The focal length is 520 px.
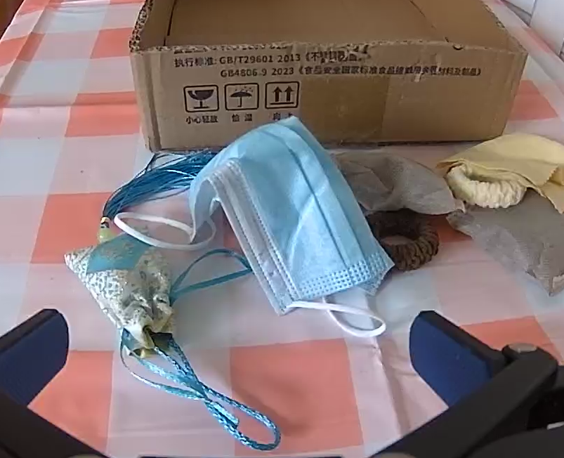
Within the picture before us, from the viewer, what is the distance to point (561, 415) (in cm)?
8.6

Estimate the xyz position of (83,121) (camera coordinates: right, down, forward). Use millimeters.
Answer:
(-144, -77, 355)

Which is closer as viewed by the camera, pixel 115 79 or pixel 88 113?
pixel 88 113

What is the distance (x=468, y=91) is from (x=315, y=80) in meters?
0.10

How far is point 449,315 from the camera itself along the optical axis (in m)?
0.26

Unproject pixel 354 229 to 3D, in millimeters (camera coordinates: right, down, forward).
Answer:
(35, 0, 249)

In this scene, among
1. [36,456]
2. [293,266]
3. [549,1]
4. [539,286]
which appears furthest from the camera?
[549,1]

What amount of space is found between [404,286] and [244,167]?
0.366 ft

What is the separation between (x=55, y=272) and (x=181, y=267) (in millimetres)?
72

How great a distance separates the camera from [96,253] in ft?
0.84

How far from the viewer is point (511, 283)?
276 mm

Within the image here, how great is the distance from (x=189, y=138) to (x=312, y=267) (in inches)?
5.04

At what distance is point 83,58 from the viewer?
41.4cm

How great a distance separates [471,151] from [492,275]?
0.10 m

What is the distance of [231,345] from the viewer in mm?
246

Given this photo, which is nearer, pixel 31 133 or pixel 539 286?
pixel 539 286

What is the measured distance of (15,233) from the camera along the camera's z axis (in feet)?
0.93

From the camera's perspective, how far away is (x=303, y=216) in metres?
0.24

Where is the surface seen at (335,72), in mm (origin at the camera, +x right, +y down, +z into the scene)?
(32, -92, 299)

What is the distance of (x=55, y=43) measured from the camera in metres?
0.43

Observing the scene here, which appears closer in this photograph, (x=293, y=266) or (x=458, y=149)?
(x=293, y=266)

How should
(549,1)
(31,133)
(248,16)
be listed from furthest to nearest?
(549,1) → (248,16) → (31,133)

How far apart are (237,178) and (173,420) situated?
11.1 cm
